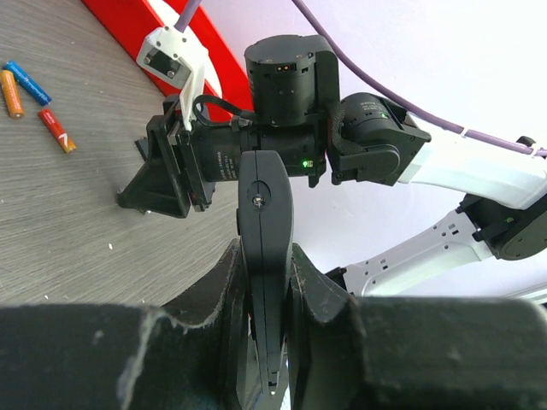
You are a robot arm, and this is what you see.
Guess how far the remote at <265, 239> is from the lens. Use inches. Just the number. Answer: 3.6
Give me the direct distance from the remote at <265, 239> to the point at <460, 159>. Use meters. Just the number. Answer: 0.301
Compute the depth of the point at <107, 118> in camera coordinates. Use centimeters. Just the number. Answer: 39.4
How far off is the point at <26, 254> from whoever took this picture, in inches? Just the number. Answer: 9.6
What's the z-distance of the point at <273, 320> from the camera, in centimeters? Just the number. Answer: 10.7
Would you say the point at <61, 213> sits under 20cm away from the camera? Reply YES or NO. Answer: NO
